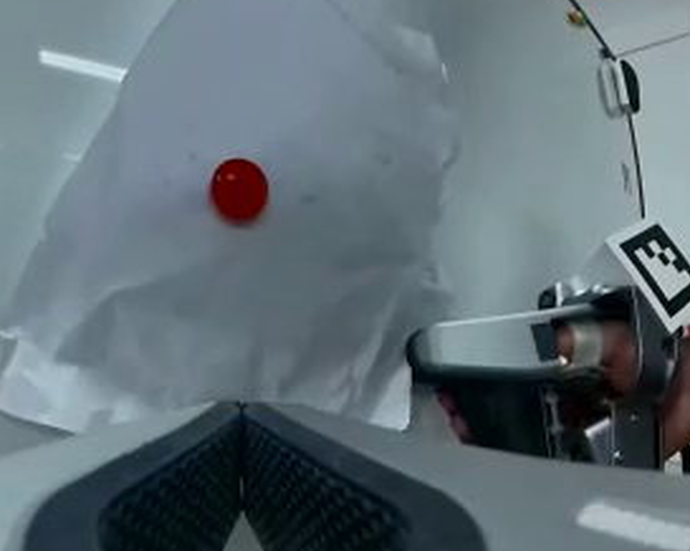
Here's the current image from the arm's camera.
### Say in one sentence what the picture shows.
A shiny red round object sits on a wrinkled pale sheet, with dark textured gripper fingers at the bottom and another device at the right.

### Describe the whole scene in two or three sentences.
A crumpled pale sheet is spread on a light, shiny surface, with a small glossy red round object on it. Dark textured gripper fingers reach in from the bottom edge. On the right is a dark mechanical device with a black-and-white square marker, and a thin dark cord runs near the upper right.

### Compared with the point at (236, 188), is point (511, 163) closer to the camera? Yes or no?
no

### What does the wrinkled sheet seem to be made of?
Paper or thin plastic

